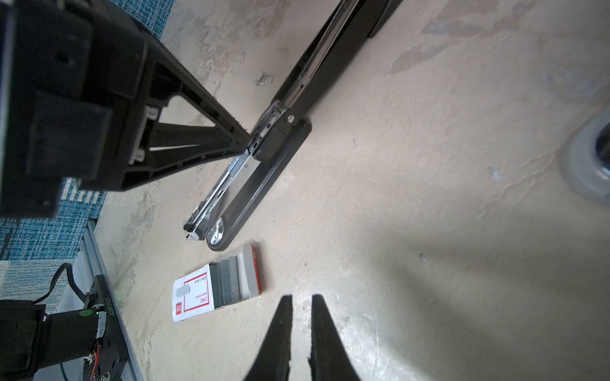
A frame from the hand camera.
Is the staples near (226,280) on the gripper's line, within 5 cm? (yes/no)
no
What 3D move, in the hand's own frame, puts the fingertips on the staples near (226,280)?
left by 6.5 cm, down by 6.7 cm, forward by 7.4 cm
